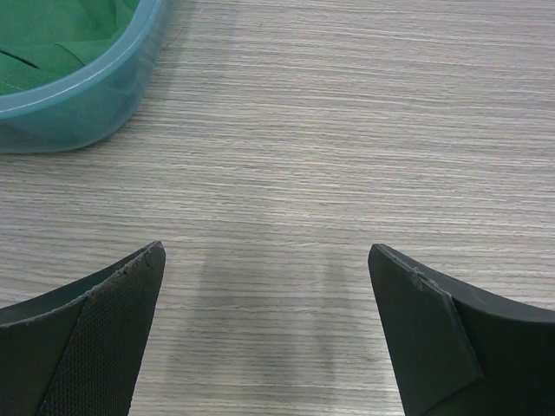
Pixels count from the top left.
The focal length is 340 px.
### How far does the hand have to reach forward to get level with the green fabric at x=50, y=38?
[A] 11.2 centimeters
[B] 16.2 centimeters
B

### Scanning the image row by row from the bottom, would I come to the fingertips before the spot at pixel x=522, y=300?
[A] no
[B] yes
A

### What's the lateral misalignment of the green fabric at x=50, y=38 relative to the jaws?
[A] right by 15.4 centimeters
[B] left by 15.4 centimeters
B

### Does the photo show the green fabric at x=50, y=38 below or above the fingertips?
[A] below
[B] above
B

